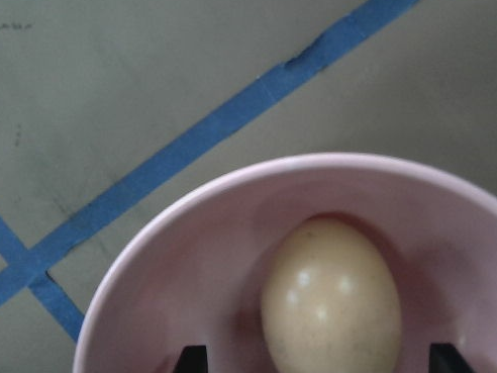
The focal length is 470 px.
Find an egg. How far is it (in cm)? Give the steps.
Pixel: (330, 308)
Edges: (262, 313), (400, 313)
Span in the image = 400 - 262 = 138 px
Real span ≈ 4.2 cm
Depth = focal length × real span / span in the image = 470 × 4.2 / 138 = 14.3 cm
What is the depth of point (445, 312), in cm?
15.5
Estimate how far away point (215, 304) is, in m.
0.162
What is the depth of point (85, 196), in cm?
16.8
